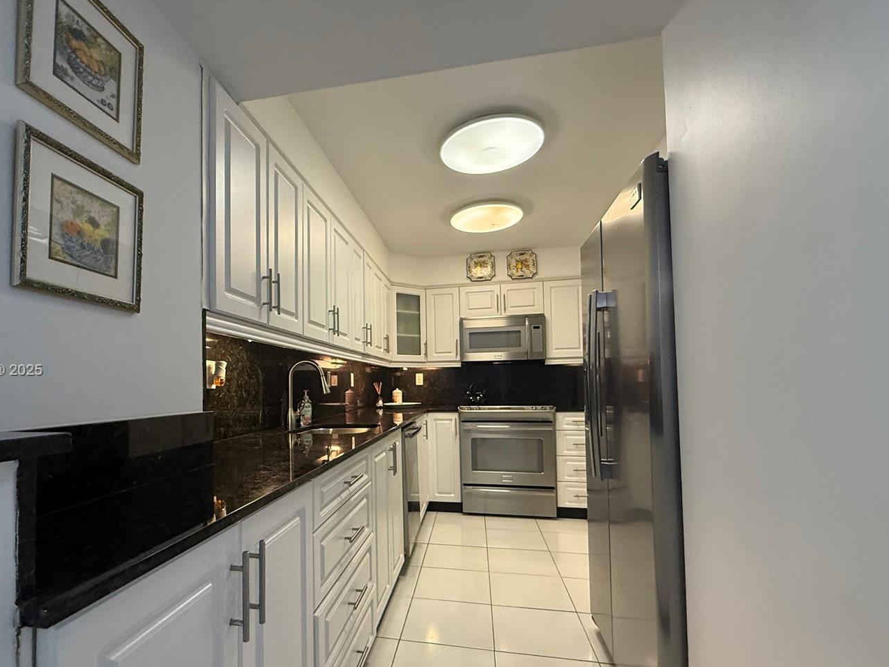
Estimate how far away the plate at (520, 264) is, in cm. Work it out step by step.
Edge pixels: (506, 264), (538, 264)
Actual size ≈ 29.2 cm
Apparent size = 538 − 506 = 32 px
Focal length ≈ 450 px
Distance from the camera = focal length × actual size ÷ apparent size = 450 × 29.2 ÷ 32 = 410.6 cm
